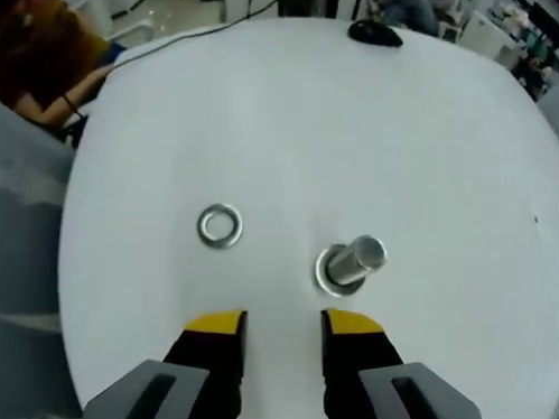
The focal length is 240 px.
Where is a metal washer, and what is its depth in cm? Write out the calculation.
Position in the image: (217, 208)
Edge pixels: (197, 226), (242, 226)
Apparent size = 242 − 197 = 45 px
Physical size ≈ 3.5 cm
Depth = focal length × physical size / apparent size = 240 × 3.5 / 45 = 18.7 cm
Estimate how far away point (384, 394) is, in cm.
4.4
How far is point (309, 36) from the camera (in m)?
0.313
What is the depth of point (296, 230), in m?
0.177
